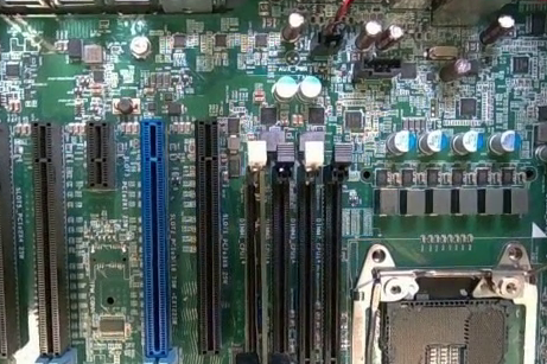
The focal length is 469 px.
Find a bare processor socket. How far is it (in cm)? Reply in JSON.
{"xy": [447, 362], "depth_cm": 19.1}
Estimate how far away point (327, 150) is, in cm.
18.6
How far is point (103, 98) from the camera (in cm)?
18.4
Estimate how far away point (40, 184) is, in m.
0.177
